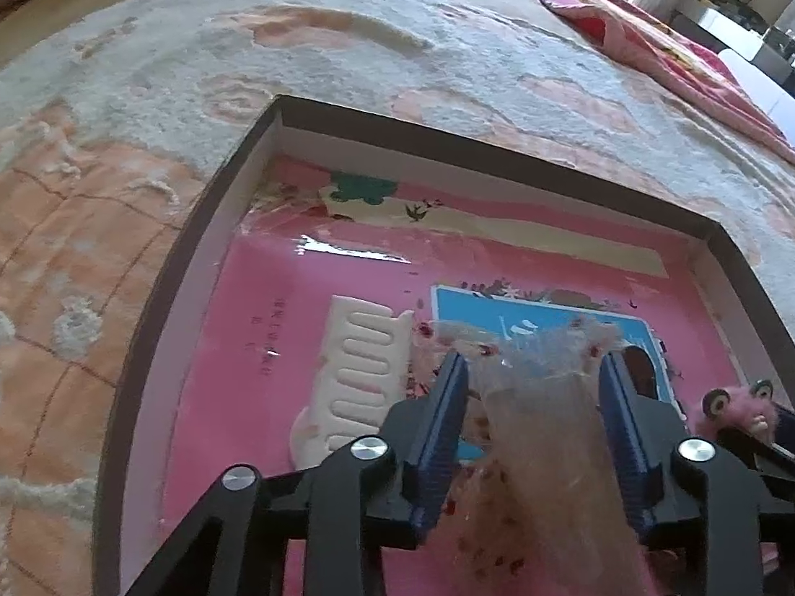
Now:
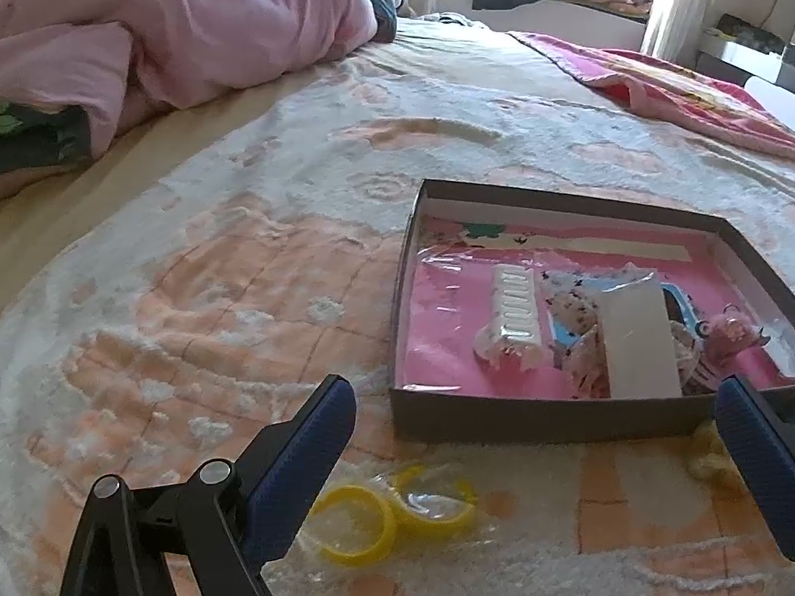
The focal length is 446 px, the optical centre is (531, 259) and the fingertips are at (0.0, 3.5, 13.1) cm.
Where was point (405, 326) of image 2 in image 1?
[178, 378]
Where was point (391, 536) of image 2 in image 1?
out of view
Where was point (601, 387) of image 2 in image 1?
[512, 559]
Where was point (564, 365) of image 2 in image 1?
[447, 522]
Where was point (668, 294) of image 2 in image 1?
[632, 349]
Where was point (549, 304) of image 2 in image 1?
[434, 362]
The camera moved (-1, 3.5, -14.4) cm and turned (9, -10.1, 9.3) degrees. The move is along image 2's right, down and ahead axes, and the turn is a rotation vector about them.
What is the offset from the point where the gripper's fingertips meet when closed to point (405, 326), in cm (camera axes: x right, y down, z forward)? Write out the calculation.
Match in image 1: (178, 378)
Lens distortion: too large to triangulate
Depth by eye ≈ 24.5 cm
Right of the camera ≈ -7.2 cm
Down from the camera ≈ 3.8 cm
Offset = (right, down, depth) − fingertips = (-7.2, 3.8, 24.5) − (0.0, 3.5, 13.1) = (-7.2, 0.3, 11.4) cm
If I closed now, would that point be between the fingertips? no
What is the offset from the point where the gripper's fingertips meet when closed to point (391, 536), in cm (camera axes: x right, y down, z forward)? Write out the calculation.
Match in image 1: out of view, so can't triangulate
Depth by eye ≈ 14.4 cm
Right of the camera ≈ -5.5 cm
Down from the camera ≈ 10.9 cm
Offset = (right, down, depth) − fingertips = (-5.5, 10.9, 14.4) − (0.0, 3.5, 13.1) = (-5.5, 7.4, 1.3) cm
If I closed now, would that point be between the fingertips? no
